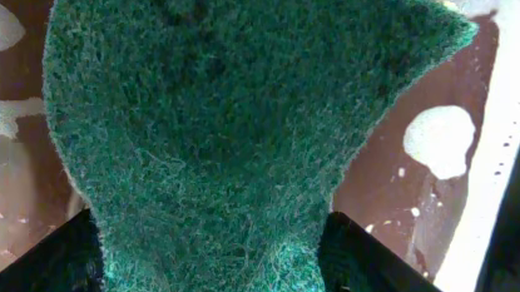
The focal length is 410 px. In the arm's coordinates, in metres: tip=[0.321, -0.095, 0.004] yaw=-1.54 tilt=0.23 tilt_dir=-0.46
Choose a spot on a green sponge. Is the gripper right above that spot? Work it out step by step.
Green sponge: at (222, 88)
Where the gripper would land: (207, 232)
Gap right in the picture: about 0.001 m
Gap up in the picture: about 0.038 m
Picture right, in the arm's axes = (cos(yaw), sin(yaw)) = (cos(-1.54), sin(-1.54)) = (0.031, -1.000)
Picture up, in the arm's axes = (-sin(yaw), cos(yaw)) = (1.000, 0.031)
Move = gap right * picture right + gap up * picture up = 0.001 * (0.031, -1.000) + 0.038 * (1.000, 0.031) = (0.038, 0.000) m
New position = tip + move = (0.321, -0.095) + (0.038, 0.000) = (0.359, -0.095) m
Distance to move = sqrt(0.038^2 + 0.000^2) = 0.038 m
Lined up (within 0.02 m)? 0.038 >= 0.02, so no
